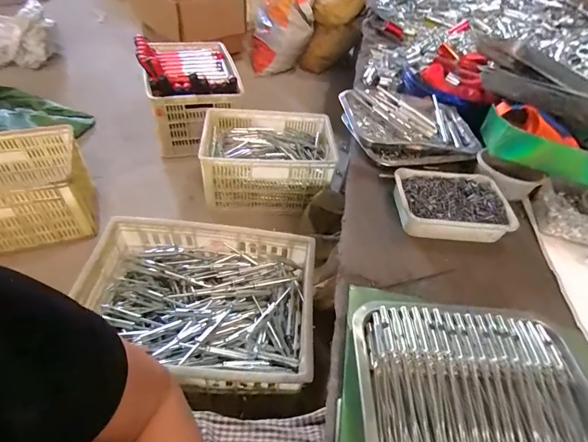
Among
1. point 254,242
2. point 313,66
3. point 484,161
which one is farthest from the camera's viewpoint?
point 313,66

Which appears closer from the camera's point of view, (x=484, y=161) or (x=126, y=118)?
(x=484, y=161)

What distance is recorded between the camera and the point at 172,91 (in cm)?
131.5

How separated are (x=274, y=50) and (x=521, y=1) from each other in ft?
3.853

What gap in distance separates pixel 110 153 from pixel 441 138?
1327 mm

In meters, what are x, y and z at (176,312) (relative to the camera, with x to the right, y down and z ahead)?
(-0.264, 0.205, 0.782)

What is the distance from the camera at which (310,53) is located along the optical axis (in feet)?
6.451

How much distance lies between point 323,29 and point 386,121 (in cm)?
149.2

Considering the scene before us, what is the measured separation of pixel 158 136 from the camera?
139.0 cm

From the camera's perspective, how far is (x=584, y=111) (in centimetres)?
53.6

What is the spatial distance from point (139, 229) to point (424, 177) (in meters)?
0.673

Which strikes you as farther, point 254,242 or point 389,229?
point 254,242

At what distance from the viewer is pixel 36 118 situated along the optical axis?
1.354m

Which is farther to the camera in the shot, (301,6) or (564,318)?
(301,6)

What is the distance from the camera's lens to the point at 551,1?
1.299 metres

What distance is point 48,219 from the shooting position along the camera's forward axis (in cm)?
103.2

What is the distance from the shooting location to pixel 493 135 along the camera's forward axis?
0.639m

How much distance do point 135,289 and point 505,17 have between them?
1451mm

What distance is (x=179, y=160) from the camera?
4.820ft

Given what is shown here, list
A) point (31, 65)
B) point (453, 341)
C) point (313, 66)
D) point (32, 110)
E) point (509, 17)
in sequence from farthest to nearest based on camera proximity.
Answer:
point (313, 66) → point (31, 65) → point (32, 110) → point (509, 17) → point (453, 341)

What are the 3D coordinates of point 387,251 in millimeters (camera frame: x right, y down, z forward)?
(141, 46, 522)

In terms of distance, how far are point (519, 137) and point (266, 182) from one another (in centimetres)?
77.3

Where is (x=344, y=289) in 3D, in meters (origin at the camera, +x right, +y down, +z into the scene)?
(0.068, 0.093, 0.467)
